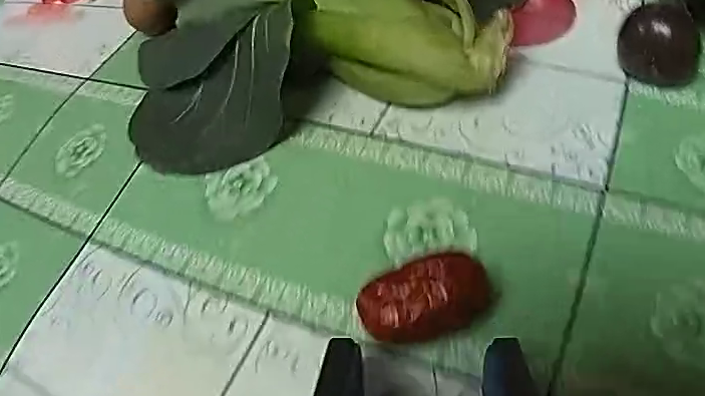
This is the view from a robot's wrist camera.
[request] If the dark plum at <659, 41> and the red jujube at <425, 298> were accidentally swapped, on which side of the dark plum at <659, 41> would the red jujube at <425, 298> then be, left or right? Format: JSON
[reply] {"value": "right"}
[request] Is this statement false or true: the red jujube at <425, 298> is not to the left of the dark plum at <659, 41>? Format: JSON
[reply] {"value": "false"}
